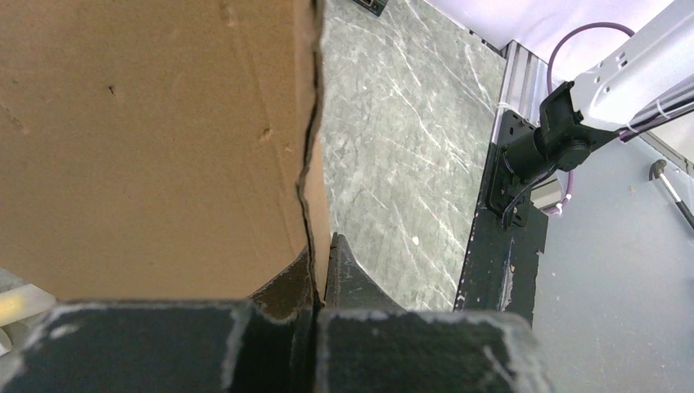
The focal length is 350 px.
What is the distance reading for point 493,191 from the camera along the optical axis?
0.501 m

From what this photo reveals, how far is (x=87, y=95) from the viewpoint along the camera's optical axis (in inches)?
4.01

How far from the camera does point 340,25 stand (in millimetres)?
510

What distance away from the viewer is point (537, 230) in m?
0.515

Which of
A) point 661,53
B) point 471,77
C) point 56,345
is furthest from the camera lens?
point 471,77

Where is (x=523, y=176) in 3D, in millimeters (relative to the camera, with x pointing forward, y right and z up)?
(513, 259, 32)

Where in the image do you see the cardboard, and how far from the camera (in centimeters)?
(147, 123), 10.7 centimeters

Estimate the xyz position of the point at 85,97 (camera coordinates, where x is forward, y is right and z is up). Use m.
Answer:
(0.103, -0.077, 0.030)

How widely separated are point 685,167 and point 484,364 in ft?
3.470

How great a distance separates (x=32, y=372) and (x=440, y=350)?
0.116 ft

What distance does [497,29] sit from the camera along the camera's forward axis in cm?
66.8

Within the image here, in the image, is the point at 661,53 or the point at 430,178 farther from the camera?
the point at 430,178

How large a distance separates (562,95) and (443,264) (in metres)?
0.256

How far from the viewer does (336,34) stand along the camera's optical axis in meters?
0.501

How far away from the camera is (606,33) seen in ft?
2.014

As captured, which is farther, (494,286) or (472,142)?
(472,142)

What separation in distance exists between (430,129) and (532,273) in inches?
9.58

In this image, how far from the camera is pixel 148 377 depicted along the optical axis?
0.030m
